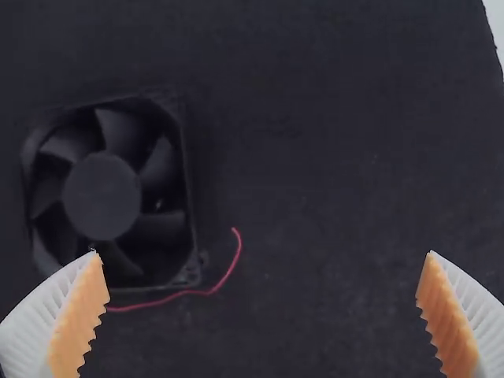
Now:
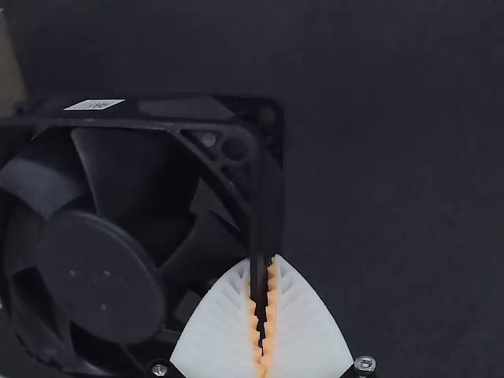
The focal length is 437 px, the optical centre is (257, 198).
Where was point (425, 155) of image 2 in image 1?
[247, 154]
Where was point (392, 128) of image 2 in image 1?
[197, 120]
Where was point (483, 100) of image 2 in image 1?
[337, 69]
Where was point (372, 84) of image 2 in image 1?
[170, 61]
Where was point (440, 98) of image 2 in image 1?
[269, 70]
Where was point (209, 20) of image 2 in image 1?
out of view
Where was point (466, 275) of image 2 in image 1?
[322, 312]
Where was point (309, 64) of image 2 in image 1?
[90, 44]
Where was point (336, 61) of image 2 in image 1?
[123, 35]
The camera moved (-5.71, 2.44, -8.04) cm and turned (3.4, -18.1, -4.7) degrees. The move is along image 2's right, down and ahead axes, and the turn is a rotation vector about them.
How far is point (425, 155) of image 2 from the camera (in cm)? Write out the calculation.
Match in image 1: (247, 154)
Lens distortion: too large to triangulate
Depth: about 29.8 cm
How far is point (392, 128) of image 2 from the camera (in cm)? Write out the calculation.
Match in image 1: (197, 120)
Lens distortion: too large to triangulate
Depth: about 30.5 cm
